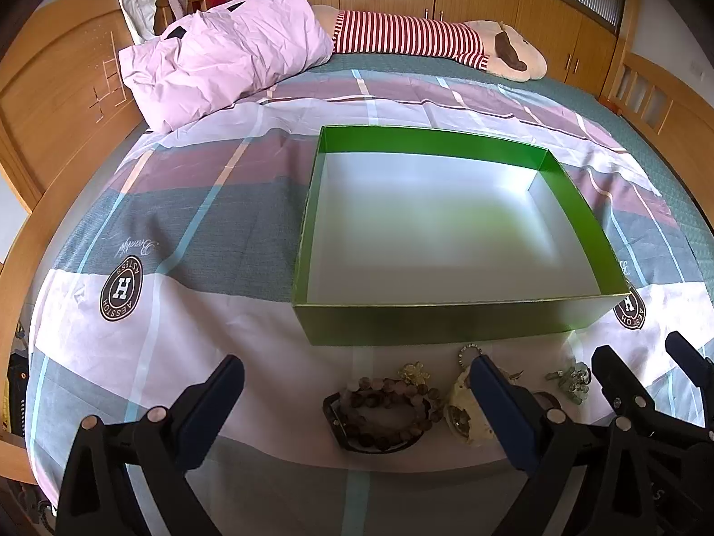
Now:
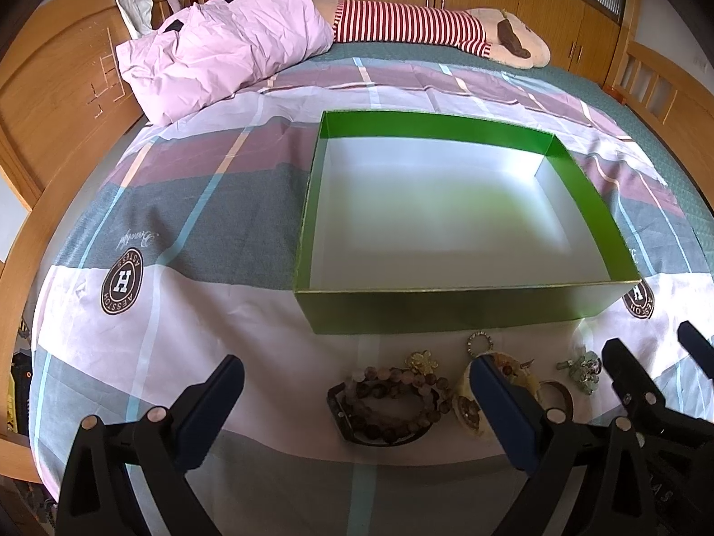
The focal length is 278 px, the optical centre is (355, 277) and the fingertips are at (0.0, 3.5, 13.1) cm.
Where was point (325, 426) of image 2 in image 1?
[320, 434]
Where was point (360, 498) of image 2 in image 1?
[354, 503]
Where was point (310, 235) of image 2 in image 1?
[308, 249]
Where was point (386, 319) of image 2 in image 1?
[380, 332]
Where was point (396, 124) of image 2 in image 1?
[393, 139]
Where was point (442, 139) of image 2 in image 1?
[438, 154]
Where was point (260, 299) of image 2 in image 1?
[258, 310]
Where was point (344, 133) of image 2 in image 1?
[342, 148]
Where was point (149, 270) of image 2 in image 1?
[149, 278]
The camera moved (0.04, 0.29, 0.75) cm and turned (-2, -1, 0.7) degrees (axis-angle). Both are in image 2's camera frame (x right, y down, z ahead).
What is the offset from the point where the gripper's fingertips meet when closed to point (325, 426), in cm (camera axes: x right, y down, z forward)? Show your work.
Same point in image 1: (320, 434)
Lens distortion: too large to triangulate
Depth by eye ≈ 17.4 cm
Right of the camera ≈ -2.1 cm
Down from the camera ≈ 10.4 cm
From the fingertips = (right, down, depth) - fingertips = (-2.1, 10.4, 17.4) - (0.0, 3.5, 13.1) = (-2.1, 6.9, 4.3) cm
Would the fingertips close on that exact spot? no
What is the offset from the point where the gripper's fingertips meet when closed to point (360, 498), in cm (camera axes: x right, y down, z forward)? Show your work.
Same point in image 1: (354, 503)
Lens distortion: too large to triangulate
Depth by eye ≈ 14.6 cm
Right of the camera ≈ 0.3 cm
Down from the camera ≈ 15.1 cm
From the fingertips = (right, down, depth) - fingertips = (0.3, 15.1, 14.6) - (0.0, 3.5, 13.1) = (0.3, 11.6, 1.5) cm
Would the fingertips close on that exact spot? no
